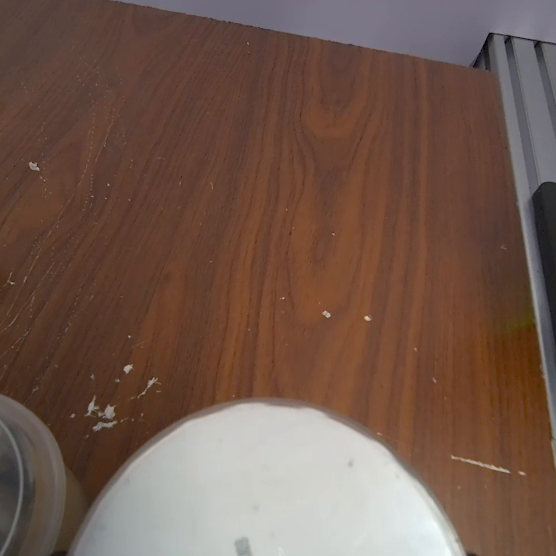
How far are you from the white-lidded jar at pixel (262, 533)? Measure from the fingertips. Looks like 0.024 meters.
